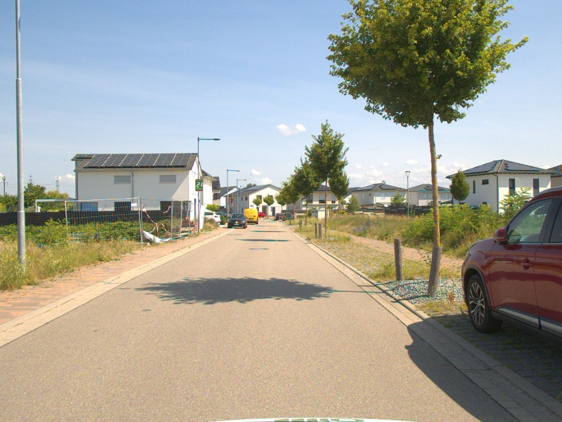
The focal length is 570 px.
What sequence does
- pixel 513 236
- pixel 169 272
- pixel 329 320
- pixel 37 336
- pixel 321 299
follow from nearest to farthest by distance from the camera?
pixel 513 236 → pixel 37 336 → pixel 329 320 → pixel 321 299 → pixel 169 272

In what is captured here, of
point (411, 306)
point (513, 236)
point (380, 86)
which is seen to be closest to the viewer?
point (513, 236)

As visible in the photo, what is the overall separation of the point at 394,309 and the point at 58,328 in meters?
4.77

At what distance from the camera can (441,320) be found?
25.2ft

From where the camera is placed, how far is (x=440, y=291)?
31.6 feet

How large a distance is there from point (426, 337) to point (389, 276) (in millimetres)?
5426

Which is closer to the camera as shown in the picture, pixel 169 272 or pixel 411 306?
pixel 411 306

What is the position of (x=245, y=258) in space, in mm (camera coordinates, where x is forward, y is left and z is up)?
(18301, 1146, -1454)

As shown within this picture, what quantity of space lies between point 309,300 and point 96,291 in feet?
13.0

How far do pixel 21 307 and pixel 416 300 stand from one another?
20.2 ft

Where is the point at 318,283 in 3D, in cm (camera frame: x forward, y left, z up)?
(1190, -79, -145)

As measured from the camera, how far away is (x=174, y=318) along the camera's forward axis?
26.2 ft

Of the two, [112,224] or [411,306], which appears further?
[112,224]

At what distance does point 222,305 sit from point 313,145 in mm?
22006

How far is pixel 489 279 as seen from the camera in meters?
6.69

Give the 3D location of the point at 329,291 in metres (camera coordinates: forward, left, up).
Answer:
(10.54, -0.90, -1.43)

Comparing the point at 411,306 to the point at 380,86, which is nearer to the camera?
the point at 411,306

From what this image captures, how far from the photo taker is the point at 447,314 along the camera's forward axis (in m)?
7.99

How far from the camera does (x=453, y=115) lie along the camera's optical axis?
10.2 m

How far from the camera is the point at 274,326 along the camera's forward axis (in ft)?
24.3

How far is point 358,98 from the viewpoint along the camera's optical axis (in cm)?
1160

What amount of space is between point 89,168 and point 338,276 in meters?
49.1

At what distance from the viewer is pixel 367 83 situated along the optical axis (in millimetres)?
10745
